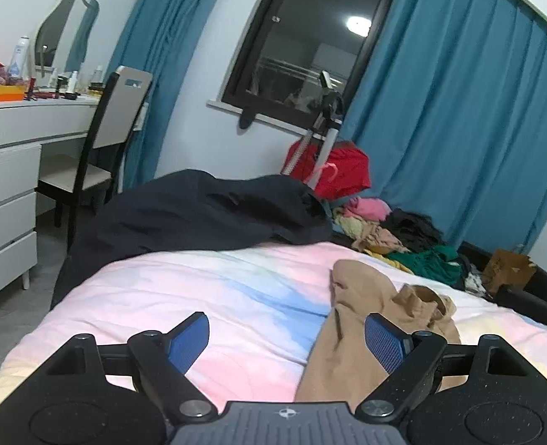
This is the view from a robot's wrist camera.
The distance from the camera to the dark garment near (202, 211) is 0.53 metres.
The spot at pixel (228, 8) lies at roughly 1.56 metres from the camera.
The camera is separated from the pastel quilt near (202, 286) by 0.43 metres.
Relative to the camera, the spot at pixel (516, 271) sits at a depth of 1.43 metres.
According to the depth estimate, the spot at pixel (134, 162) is 1.76 metres from the camera.
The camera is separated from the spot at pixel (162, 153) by 1.84 metres.
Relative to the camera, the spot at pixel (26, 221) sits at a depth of 0.89 metres.
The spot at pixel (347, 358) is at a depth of 0.39 metres.
